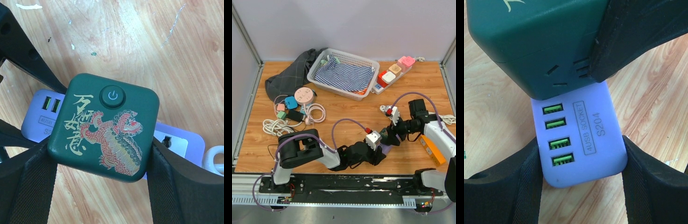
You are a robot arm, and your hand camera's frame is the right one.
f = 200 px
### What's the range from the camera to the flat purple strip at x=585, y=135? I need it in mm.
About 115 mm

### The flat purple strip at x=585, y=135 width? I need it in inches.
About 1.9 in

